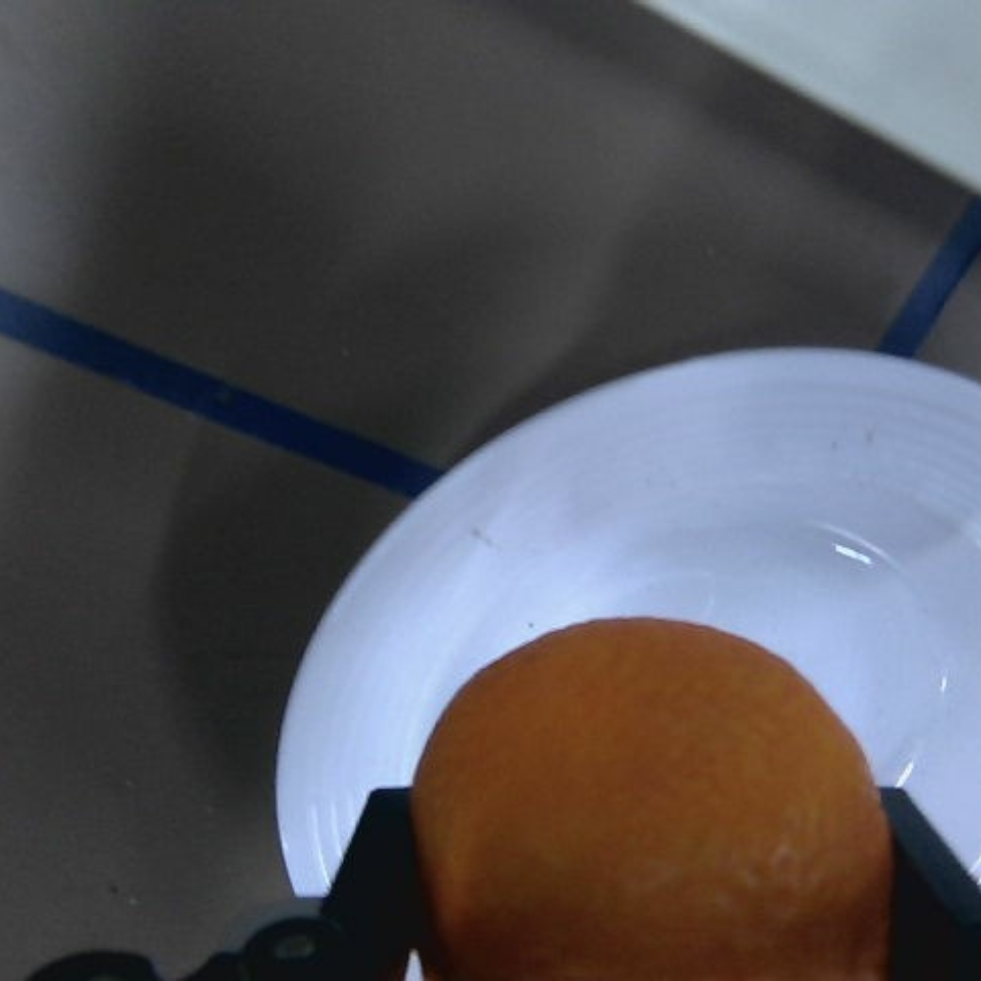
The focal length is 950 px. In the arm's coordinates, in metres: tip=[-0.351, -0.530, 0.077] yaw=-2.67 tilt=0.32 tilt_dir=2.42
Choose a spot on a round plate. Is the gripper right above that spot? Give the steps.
Round plate: pixel (863, 511)
Going straight down, the gripper lands at: (572, 619)
Gap right in the picture ≈ 0.070 m
Gap up in the picture ≈ 0.024 m
Picture right, in the arm's axes = (cos(yaw), sin(yaw)) = (cos(-2.67), sin(-2.67)) = (-0.891, -0.454)
Picture up, in the arm's axes = (-sin(yaw), cos(yaw)) = (0.454, -0.891)
Move = gap right * picture right + gap up * picture up = 0.070 * (-0.891, -0.454) + 0.024 * (0.454, -0.891) = (-0.051, -0.053) m
Target = tip + move = (-0.351, -0.530) + (-0.051, -0.053) = (-0.402, -0.583) m
Length of the move = sqrt((-0.051)^2 + (-0.053)^2) = 0.074 m
Lined up (within 0.02 m)? 0.074 >= 0.02, so no
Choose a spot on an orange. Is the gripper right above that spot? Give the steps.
Orange: pixel (644, 806)
Going straight down, the gripper lands at: (572, 619)
Gap right in the picture ≈ -0.002 m
Gap up in the picture ≈ 0.025 m, after correcting for the viewing angle (in raw pixels, the point is below the landing spot)
Picture right, in the arm's axes = (cos(yaw), sin(yaw)) = (cos(-2.67), sin(-2.67)) = (-0.891, -0.454)
Picture up, in the arm's axes = (-sin(yaw), cos(yaw)) = (0.454, -0.891)
Move = gap right * picture right + gap up * picture up = -0.002 * (-0.891, -0.454) + 0.025 * (0.454, -0.891) = (0.013, -0.021) m
Target = tip + move = (-0.351, -0.530) + (0.013, -0.021) = (-0.338, -0.551) m
Length of the move = sqrt(0.013^2 + (-0.021)^2) = 0.025 m
Lined up (within 0.02 m)? 0.025 >= 0.02, so no
